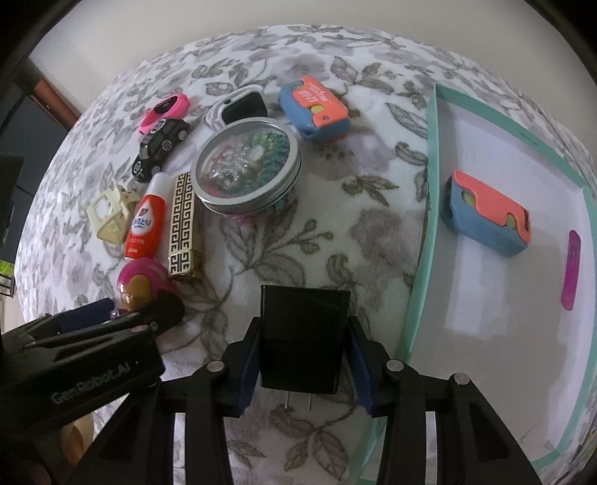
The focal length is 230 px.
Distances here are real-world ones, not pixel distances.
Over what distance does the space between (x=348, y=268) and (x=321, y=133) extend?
96 mm

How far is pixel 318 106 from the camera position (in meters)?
0.14

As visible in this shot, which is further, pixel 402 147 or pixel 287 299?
pixel 402 147

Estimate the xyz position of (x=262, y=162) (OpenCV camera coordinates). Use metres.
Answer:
(-0.023, -0.057, 0.121)

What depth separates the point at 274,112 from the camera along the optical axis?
169 millimetres

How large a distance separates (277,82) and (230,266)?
193 millimetres

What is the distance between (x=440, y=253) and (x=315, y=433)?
13.4 centimetres

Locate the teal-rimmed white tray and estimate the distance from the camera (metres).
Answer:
(420,299), 0.096 metres

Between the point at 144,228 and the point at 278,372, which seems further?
the point at 144,228

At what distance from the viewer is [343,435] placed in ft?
0.35

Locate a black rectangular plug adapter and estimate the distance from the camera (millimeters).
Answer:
[304, 340], 99 millimeters

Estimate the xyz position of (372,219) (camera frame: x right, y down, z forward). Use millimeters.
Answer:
(44, -27, 136)

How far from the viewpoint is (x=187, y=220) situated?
13.6 centimetres

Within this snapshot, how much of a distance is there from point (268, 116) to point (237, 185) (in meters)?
0.10

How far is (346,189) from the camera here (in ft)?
0.47

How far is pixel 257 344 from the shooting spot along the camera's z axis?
0.317 ft

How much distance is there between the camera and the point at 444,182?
0.436 feet

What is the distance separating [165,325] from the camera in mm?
115
